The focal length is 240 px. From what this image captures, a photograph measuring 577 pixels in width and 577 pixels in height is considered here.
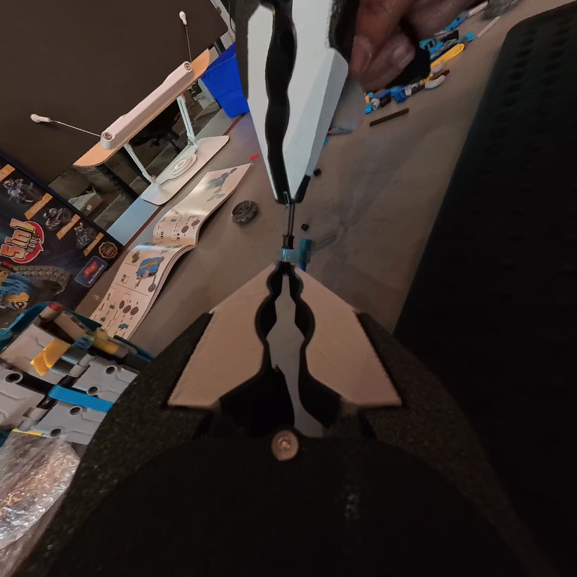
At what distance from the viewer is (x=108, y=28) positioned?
1.255ft

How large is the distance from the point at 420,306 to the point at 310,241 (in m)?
0.08

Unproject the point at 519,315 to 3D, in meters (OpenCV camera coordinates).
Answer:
(0.122, 0.014, 0.128)

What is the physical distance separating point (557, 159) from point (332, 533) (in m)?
0.25

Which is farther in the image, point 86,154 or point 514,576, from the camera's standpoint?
point 86,154

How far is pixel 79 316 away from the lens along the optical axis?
0.19 meters

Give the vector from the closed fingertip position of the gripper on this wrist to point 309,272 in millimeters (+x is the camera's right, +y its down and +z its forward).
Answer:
(20, -1, 82)

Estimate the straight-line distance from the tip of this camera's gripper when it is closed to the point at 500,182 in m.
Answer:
0.17

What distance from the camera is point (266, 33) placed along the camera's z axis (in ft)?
0.42

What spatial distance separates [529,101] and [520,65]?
0.214 feet

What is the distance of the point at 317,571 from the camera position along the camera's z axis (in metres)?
0.04

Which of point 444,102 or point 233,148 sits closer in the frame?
point 444,102

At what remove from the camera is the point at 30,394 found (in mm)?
148

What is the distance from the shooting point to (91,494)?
47 millimetres

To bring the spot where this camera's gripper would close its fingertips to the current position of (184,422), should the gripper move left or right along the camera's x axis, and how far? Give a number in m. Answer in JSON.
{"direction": "left", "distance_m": 0.025}

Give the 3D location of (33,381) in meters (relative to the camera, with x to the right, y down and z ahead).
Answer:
(-0.160, 0.059, 0.152)

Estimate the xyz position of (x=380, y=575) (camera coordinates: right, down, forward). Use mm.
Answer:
(14, 44, 37)

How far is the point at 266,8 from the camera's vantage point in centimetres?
12.6

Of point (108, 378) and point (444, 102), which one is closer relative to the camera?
point (108, 378)

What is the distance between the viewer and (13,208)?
33.8cm

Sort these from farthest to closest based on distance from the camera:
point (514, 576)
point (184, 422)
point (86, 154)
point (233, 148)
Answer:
point (233, 148), point (86, 154), point (184, 422), point (514, 576)

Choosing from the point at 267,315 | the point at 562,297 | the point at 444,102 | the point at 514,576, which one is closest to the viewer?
the point at 514,576

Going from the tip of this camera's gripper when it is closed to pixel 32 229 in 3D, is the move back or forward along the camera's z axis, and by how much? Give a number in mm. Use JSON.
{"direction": "forward", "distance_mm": 204}

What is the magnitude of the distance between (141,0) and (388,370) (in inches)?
25.67

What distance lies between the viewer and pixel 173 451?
1.98 inches

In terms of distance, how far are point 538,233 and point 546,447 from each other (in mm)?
117
